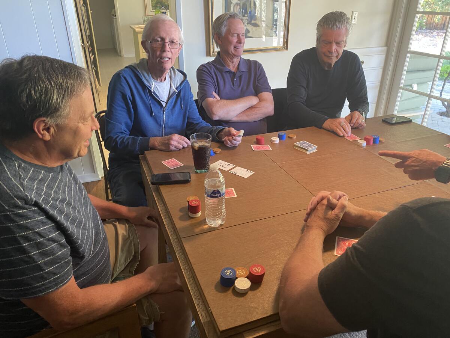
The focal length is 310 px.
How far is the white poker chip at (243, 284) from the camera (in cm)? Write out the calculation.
Opposite edges: (233, 285), (250, 285)
Real size ≈ 4.5 cm
Size in the image = 250 - 233 = 17 px
Depth = focal length × real size / size in the image = 310 × 4.5 / 17 = 82.1 cm
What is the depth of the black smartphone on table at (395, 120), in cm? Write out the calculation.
Opposite edges: (384, 122), (410, 118)
Real size ≈ 17.9 cm
Size in the image = √((410 - 384)² + (122 - 118)²) = 26 px
Depth = focal length × real size / size in the image = 310 × 17.9 / 26 = 213.4 cm
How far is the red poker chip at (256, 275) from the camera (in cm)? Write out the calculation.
Opposite edges: (256, 264), (256, 284)
Real size ≈ 5.4 cm
Size in the image = 284 - 264 = 20 px
Depth = focal length × real size / size in the image = 310 × 5.4 / 20 = 83.7 cm
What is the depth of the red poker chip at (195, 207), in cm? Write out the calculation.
Opposite edges: (194, 199), (194, 213)
Real size ≈ 5.3 cm
Size in the image = 213 - 199 = 14 px
Depth = focal length × real size / size in the image = 310 × 5.3 / 14 = 117.4 cm
